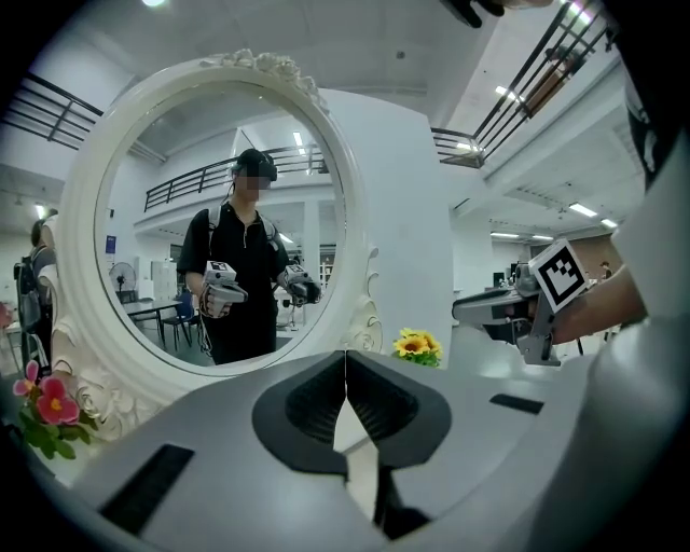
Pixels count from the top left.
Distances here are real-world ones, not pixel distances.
The segment joining the point at (x=343, y=174) and the point at (x=289, y=380) has a length of 15.7 in.
The camera is separated from the point at (x=289, y=380) by 2.7 in.
Of the point at (x=383, y=303) and the point at (x=481, y=253), the shallower in depth is the point at (x=383, y=303).
The point at (x=236, y=197) is at a depth of 23.4 in.
Of the point at (x=404, y=129) and the point at (x=343, y=174), the more distant from the viewpoint is the point at (x=404, y=129).
The photo places the point at (x=384, y=174) at a depth of 25.5 in.
